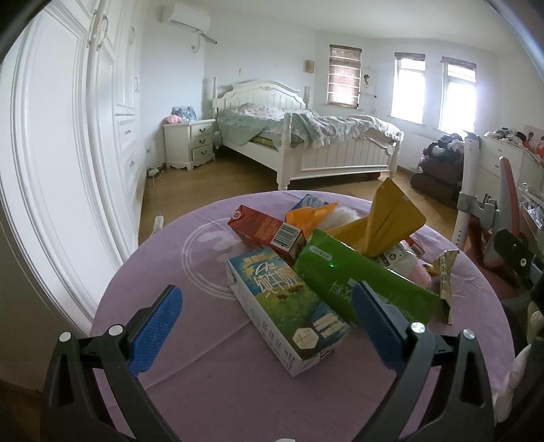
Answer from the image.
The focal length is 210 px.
Q1. Is a white bed visible? True or false?
A1. True

Q2. In terms of distance to the camera, which is greater: the surface at (339,328) or the nightstand? Answer in a sentence.
A2. The more distant is the nightstand.

Q3. Where along the depth axis is the surface at (320,403), counting from the camera? (Unit: millimetres) A rough figure will do. Tell me briefly.
A3. Approximately 112 mm.

Q4. Locate an orange wrapper and estimate the distance from the camera (millimetres).
A4. (307,216), 260 mm

Q5. Camera distance of the surface at (305,82)? (Unit: millimetres) A rough figure will do. Tell me briefly.
A5. Approximately 3312 mm.

